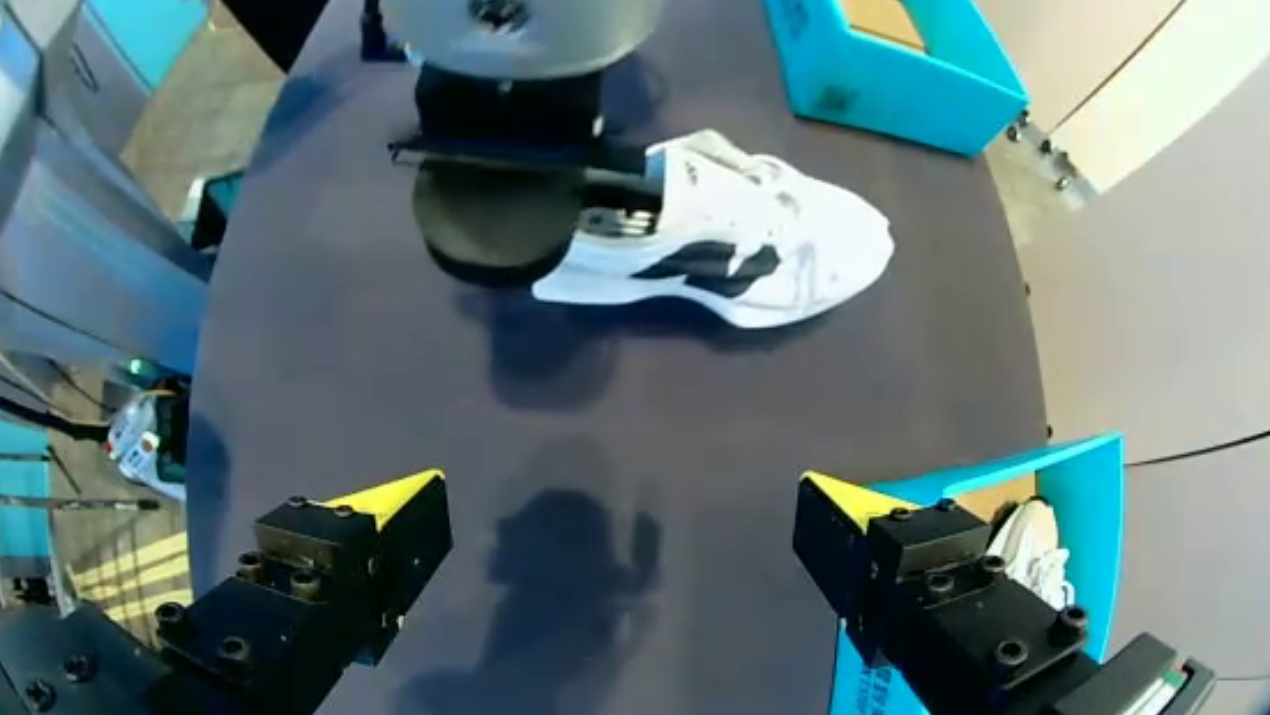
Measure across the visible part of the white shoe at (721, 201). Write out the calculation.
Real size ~ 12.1 cm
Edges: (707, 310), (730, 141)
Apparent size = sqrt((730 - 707)**2 + (310 - 141)**2) = 171 px
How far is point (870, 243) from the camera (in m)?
0.34
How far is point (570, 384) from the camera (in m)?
0.40
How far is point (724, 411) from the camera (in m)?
0.40
